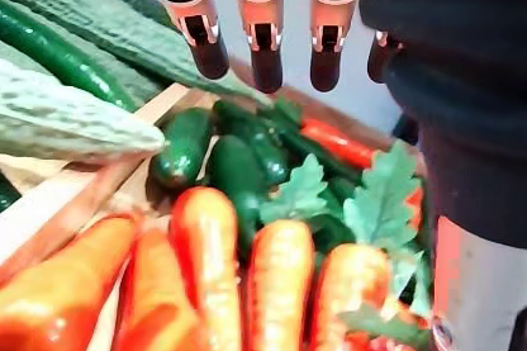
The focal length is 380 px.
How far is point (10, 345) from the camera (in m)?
0.125
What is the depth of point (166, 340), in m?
0.151
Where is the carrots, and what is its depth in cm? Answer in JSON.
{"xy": [273, 307], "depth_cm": 22.5}
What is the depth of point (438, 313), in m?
0.091
